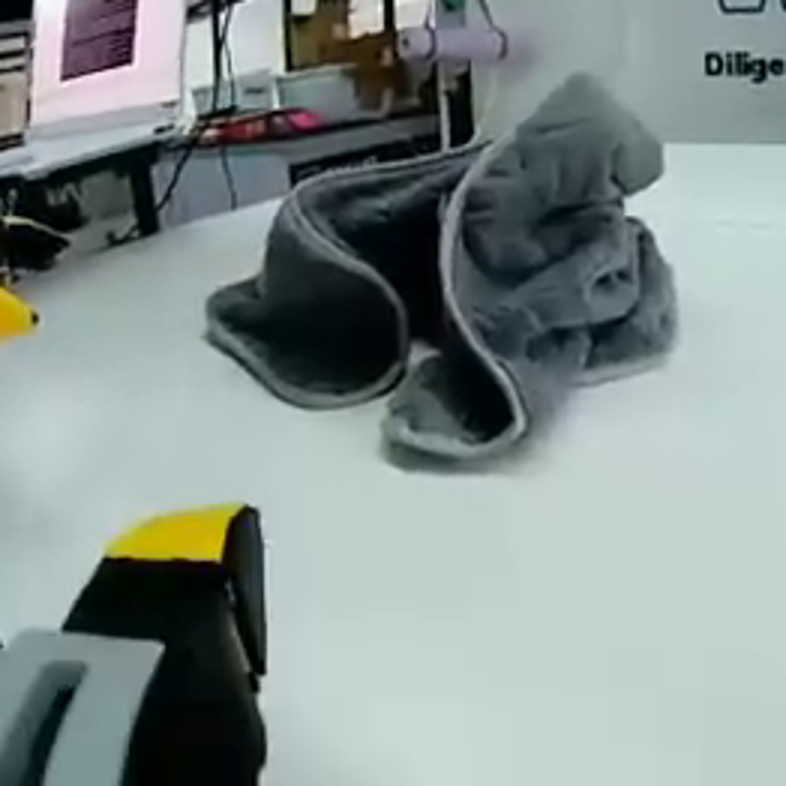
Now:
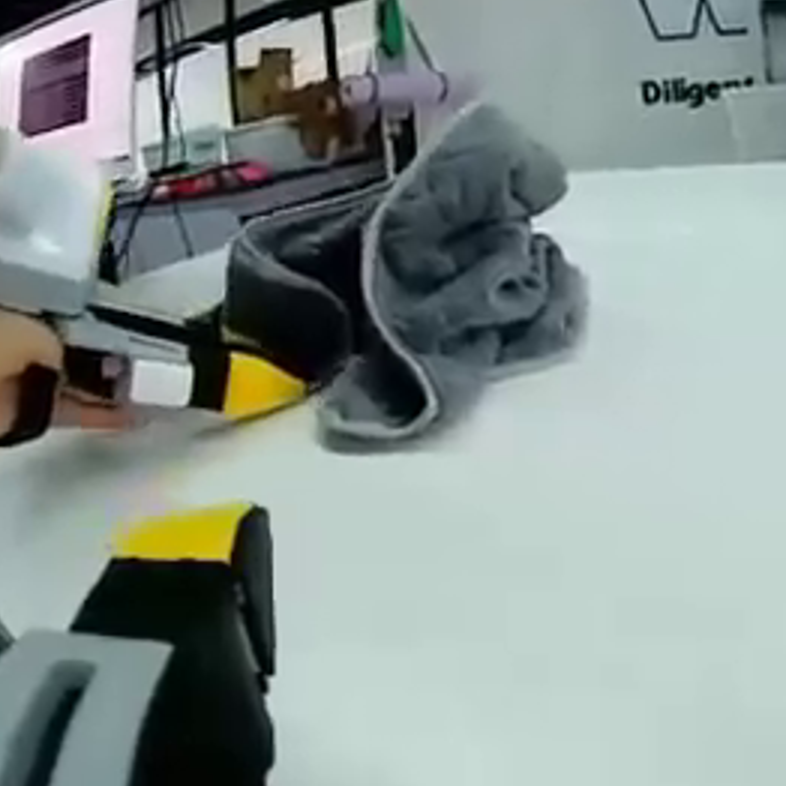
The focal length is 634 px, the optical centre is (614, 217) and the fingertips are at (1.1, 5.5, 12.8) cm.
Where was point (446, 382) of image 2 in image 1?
[532, 390]
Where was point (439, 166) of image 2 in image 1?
[532, 140]
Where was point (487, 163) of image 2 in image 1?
[588, 141]
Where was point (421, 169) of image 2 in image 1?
[511, 141]
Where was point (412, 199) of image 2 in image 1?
[502, 176]
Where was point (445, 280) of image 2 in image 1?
[534, 271]
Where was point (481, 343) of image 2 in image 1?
[570, 344]
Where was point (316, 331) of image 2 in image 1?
[374, 322]
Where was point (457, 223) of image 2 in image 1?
[550, 206]
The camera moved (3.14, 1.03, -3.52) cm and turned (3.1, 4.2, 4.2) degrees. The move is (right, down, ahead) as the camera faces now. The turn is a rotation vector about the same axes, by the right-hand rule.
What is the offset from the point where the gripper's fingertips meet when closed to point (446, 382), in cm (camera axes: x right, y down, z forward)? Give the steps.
In image 1: (532, 390)
Lens distortion: small
With the camera's turn undone = (532, 390) rotated by (-3.1, -4.2, -4.2) degrees = (497, 437)
Parallax in y = 437 - 382 = 55 px
Pixels from centre = 437 - 217 = 220 px
Depth = (focal length · move down - pixels from centre · move ahead) / parallax = (634 · 1.03 - 220 · (-3.52)) / 55 = (653.02 - (-774.4)) / 55 = 1427.42 / 55 = 26.0 cm
Right of the camera ≈ -7.2 cm
Down from the camera ≈ 7.1 cm
Offset = (right, down, depth) - fingertips = (-7.2, 7.1, 26.0) - (1.1, 5.5, 12.8) = (-8.3, 1.6, 13.2) cm
Between the fingers? no
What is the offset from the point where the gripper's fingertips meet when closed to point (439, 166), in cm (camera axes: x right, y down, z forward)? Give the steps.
In image 1: (532, 140)
Lens distortion: too large to triangulate
Depth ≈ 32.8 cm
Right of the camera ≈ -9.3 cm
Down from the camera ≈ -2.7 cm
Offset = (right, down, depth) - fingertips = (-9.3, -2.7, 32.8) - (1.1, 5.5, 12.8) = (-10.4, -8.2, 20.0) cm
Between the fingers? no
